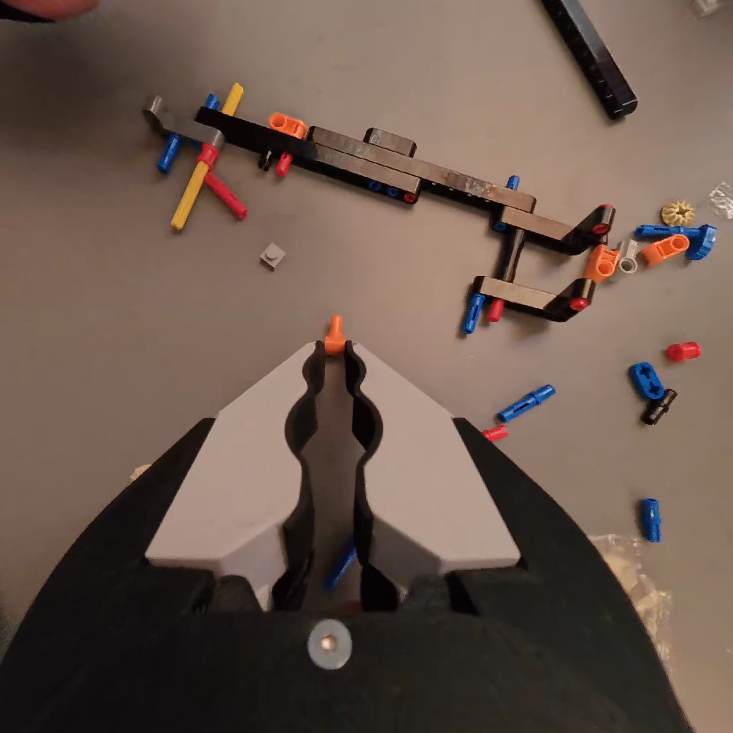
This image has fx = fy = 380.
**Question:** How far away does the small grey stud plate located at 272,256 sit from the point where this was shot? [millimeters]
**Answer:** 156

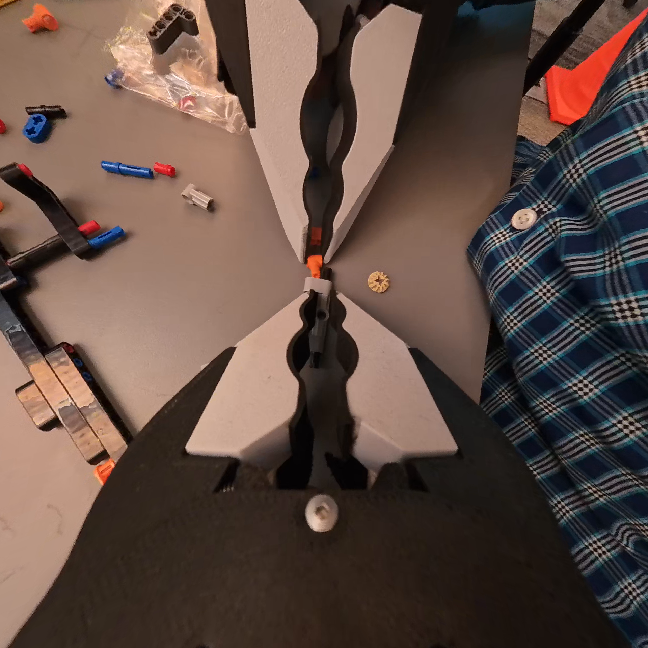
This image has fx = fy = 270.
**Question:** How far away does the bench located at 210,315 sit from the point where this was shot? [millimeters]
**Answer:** 143

